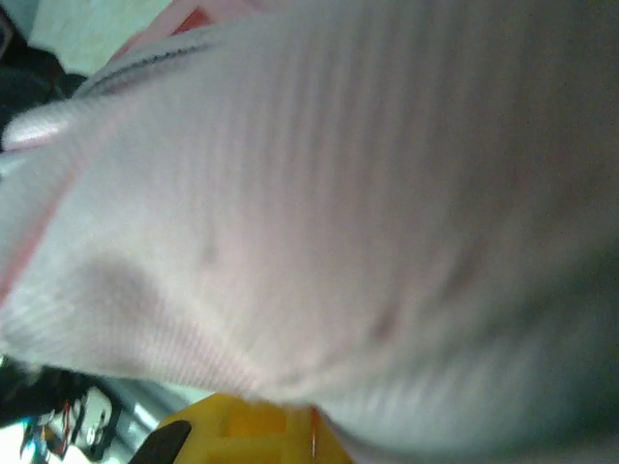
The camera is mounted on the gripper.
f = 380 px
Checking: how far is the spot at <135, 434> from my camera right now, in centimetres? Around 35.3 cm.
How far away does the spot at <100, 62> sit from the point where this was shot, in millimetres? Around 414 mm.
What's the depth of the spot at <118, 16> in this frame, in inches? Around 15.9 in.
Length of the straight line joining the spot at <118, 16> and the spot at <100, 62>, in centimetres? Around 5.2 cm.
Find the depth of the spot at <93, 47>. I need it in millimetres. Around 422 mm.
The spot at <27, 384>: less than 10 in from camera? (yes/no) No.
